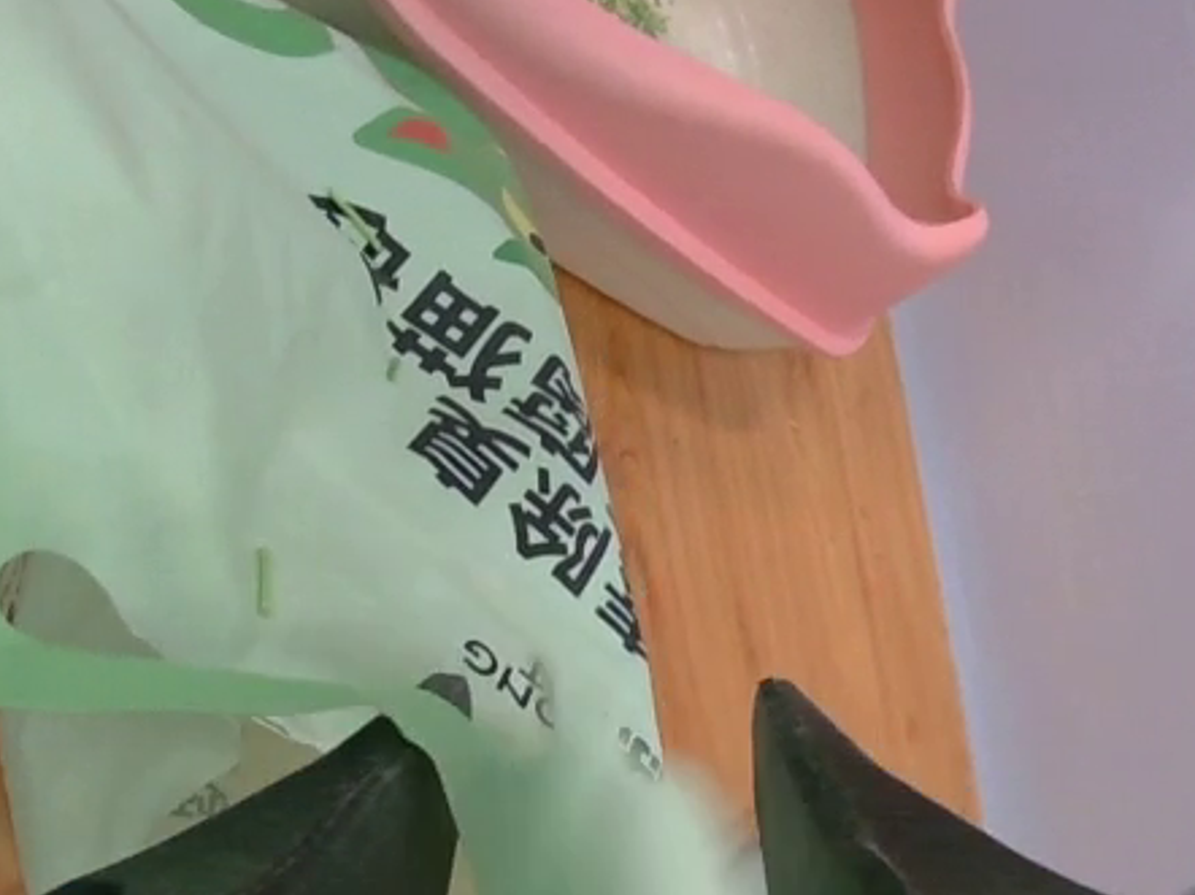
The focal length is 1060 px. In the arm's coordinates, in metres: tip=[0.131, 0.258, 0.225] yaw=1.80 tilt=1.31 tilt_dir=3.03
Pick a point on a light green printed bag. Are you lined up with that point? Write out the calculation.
Light green printed bag: at (179, 317)
Spot straight below the gripper: (3, 778)
Error right in the picture ~ -0.049 m (measured parallel to the ground, though from here the point appears right of the landing spot)
Error up in the picture ~ 0.054 m
Picture right, in the arm's axes = (cos(yaw), sin(yaw)) = (cos(1.80), sin(1.80)) = (-0.227, 0.974)
Picture up, in the arm's axes = (-sin(yaw), cos(yaw)) = (-0.974, -0.227)
Move = error right * picture right + error up * picture up = -0.049 * (-0.227, 0.974) + 0.054 * (-0.974, -0.227) = (-0.041, -0.060) m
Target = tip + move = (0.131, 0.258) + (-0.041, -0.060) = (0.090, 0.198) m
Length of the move = sqrt((-0.041)**2 + (-0.060)**2) = 0.073 m
Lined up (within 0.02 m)? 0.073 >= 0.02, so no
